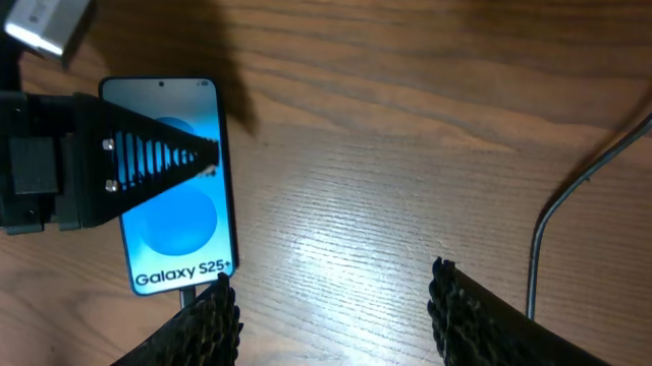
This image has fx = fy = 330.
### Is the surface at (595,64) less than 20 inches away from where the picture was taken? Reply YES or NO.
YES

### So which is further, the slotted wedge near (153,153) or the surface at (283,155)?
The surface at (283,155)

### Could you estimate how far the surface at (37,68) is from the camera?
11.3 inches

